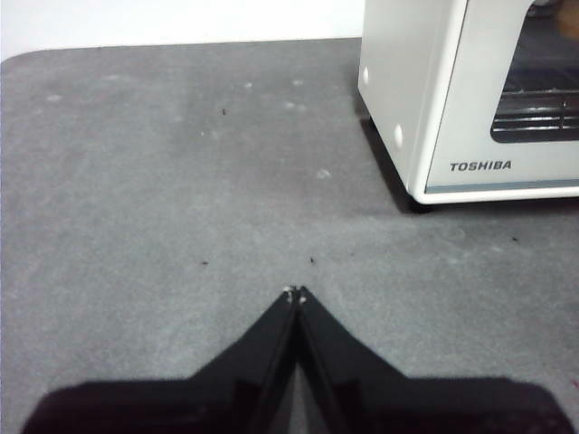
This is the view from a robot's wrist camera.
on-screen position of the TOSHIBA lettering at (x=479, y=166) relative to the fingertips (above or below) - Above.
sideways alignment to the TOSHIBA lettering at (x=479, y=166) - 11.9 cm right.
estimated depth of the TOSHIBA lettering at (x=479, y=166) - 27.1 cm.
